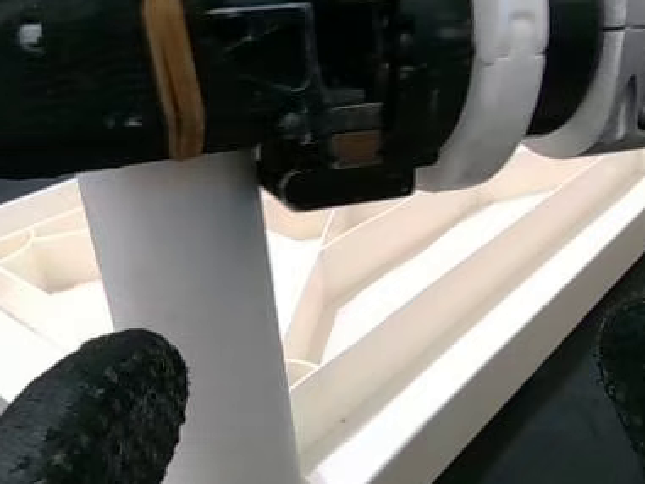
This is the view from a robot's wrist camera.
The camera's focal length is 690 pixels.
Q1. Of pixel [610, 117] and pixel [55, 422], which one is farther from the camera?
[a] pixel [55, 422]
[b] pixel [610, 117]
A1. [b]

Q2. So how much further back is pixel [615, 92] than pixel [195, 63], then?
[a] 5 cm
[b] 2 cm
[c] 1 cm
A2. [a]

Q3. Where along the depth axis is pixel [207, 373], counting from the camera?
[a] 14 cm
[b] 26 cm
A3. [a]

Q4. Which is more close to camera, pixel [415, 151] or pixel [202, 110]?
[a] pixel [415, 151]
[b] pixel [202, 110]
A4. [b]

